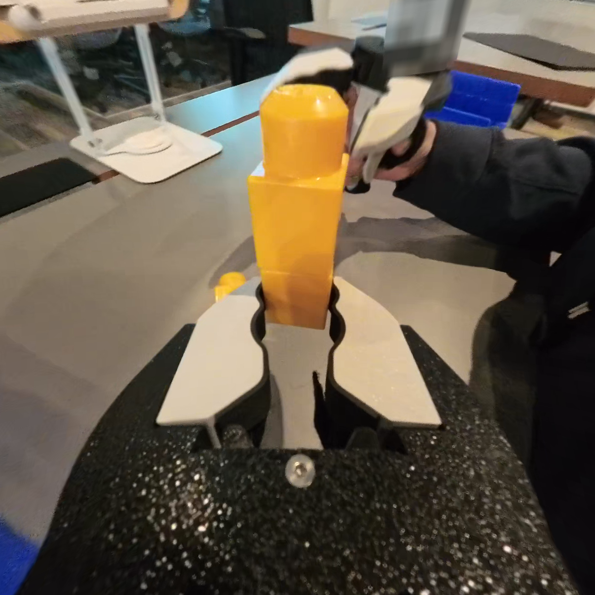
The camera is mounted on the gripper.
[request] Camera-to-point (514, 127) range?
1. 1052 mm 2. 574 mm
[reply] 2. 574 mm
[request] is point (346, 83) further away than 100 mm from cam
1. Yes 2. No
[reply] 1. Yes
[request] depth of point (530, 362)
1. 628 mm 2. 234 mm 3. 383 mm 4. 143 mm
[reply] 2. 234 mm
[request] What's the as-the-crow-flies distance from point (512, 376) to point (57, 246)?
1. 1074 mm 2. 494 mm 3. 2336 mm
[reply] 2. 494 mm
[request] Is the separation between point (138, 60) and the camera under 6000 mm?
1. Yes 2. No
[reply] 1. Yes
